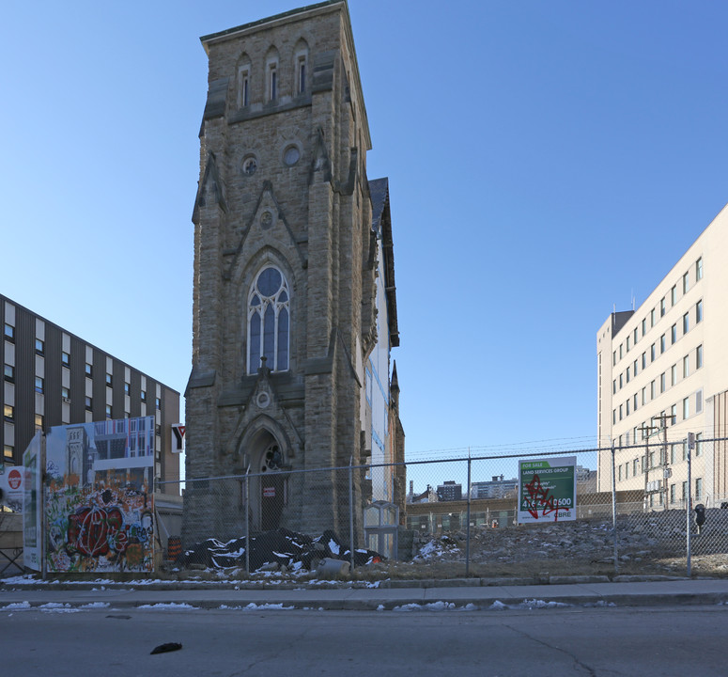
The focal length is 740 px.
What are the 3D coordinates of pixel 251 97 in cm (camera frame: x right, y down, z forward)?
(-410, -876, 2688)

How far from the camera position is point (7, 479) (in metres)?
18.6

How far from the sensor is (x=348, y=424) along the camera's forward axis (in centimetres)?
2328

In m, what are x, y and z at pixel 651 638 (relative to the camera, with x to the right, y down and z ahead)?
(2.79, 2.91, 7.17)

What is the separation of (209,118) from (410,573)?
750 inches

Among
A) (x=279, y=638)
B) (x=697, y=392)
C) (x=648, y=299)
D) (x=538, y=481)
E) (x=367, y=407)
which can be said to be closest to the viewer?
(x=279, y=638)

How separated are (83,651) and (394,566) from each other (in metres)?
8.24

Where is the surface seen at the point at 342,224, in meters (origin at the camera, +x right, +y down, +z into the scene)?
(-0.73, -3.85, 24.91)

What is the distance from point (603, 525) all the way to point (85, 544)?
17.5 metres

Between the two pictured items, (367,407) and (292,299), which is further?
(367,407)

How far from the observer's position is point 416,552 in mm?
24984

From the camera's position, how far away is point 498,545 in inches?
923

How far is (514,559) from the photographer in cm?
1861

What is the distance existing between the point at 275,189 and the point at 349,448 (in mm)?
9304

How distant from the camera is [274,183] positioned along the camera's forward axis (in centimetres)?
2570

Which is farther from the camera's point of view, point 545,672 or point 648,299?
point 648,299

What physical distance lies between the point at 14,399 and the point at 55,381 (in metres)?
4.88

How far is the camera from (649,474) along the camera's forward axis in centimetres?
5684

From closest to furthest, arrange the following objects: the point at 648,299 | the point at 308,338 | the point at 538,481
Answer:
1. the point at 538,481
2. the point at 308,338
3. the point at 648,299

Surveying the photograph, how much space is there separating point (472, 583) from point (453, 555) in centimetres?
1040

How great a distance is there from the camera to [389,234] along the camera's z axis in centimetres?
4334

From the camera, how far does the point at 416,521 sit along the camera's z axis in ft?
149

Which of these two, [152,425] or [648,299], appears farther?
[648,299]
